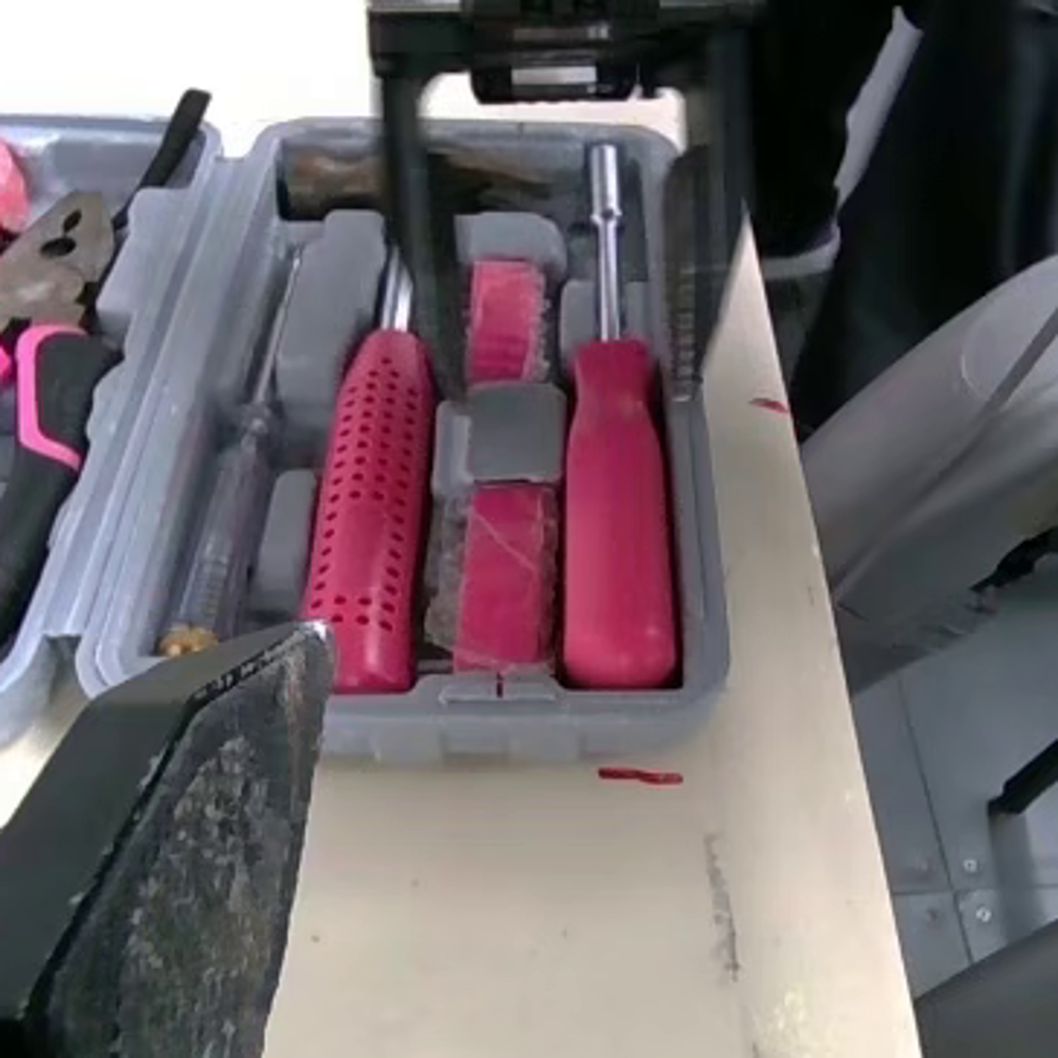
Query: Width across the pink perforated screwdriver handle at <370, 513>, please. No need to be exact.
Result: Around 0.02 metres.
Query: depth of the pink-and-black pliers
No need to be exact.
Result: Around 0.25 metres.
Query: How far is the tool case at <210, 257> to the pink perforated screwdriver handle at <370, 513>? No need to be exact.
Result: Around 0.09 metres.
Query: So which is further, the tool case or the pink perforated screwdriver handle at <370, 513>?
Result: The tool case.
